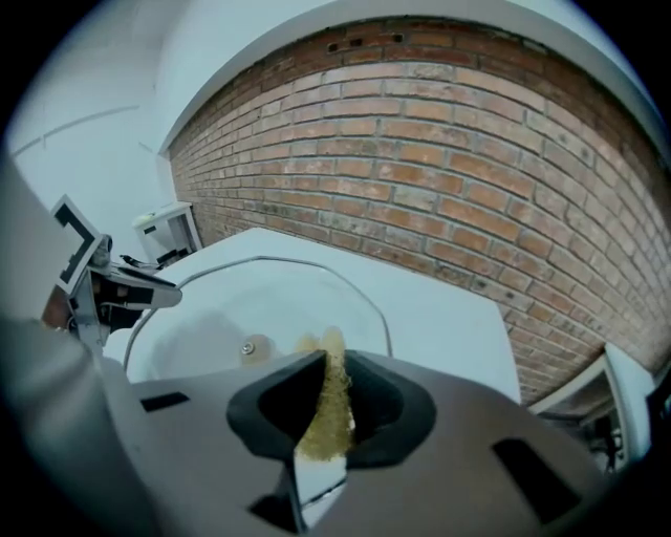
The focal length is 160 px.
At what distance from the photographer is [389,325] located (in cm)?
23.6

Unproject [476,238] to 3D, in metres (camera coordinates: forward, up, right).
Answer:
(0.330, 0.084, 0.364)

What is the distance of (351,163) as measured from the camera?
401 millimetres

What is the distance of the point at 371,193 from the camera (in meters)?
0.42

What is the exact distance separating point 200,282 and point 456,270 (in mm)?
653

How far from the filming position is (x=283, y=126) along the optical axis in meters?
0.43

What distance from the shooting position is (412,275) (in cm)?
35.5

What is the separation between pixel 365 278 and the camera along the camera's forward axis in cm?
33.7

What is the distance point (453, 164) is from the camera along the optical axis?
283 millimetres

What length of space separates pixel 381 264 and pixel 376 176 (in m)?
0.24

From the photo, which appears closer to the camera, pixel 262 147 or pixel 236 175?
pixel 262 147

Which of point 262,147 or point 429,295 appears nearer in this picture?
point 429,295

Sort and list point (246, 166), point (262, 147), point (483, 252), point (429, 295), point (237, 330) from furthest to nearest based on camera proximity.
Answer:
point (246, 166) → point (262, 147) → point (483, 252) → point (429, 295) → point (237, 330)

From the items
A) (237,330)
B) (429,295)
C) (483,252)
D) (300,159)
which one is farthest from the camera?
(300,159)

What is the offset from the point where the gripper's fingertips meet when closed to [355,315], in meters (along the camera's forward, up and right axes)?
(0.146, -0.019, 0.038)

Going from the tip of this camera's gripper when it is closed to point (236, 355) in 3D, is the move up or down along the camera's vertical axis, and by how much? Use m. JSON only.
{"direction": "down", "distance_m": 0.060}

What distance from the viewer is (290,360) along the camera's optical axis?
89 mm

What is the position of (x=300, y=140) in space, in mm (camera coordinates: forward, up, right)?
(429, 432, -120)

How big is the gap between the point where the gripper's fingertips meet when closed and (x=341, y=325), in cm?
12.9

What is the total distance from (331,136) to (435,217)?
0.37 metres

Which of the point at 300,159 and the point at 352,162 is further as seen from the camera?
the point at 300,159

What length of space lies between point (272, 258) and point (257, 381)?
0.36 m

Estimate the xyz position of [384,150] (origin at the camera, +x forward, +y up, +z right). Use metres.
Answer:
(0.345, 0.313, 0.123)

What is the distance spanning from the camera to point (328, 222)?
533 mm

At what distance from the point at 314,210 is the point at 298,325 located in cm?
43.1

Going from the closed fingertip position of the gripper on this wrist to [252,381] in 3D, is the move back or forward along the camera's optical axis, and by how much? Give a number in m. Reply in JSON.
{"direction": "back", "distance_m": 0.047}

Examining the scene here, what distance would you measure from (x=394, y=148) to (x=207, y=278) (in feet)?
1.80
